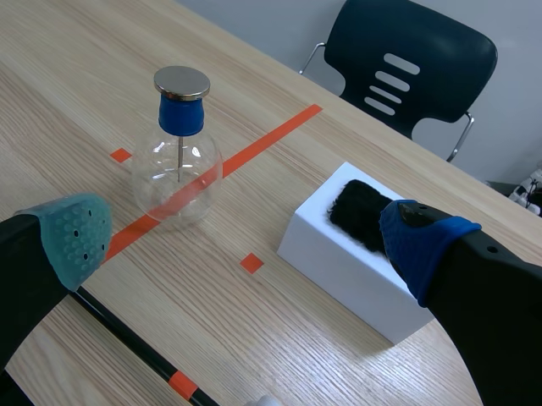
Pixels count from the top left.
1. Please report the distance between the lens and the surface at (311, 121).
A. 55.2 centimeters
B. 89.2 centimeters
A. 55.2 centimeters
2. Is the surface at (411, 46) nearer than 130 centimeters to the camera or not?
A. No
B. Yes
B. Yes
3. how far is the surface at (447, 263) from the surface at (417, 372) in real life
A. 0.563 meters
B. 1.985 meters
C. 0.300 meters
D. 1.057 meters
C. 0.300 meters
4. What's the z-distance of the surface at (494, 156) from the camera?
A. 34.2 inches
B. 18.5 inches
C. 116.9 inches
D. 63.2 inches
D. 63.2 inches
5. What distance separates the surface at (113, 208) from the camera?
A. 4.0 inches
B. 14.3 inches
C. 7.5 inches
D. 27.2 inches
B. 14.3 inches
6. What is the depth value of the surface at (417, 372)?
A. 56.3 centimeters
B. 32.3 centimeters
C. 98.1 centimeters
B. 32.3 centimeters
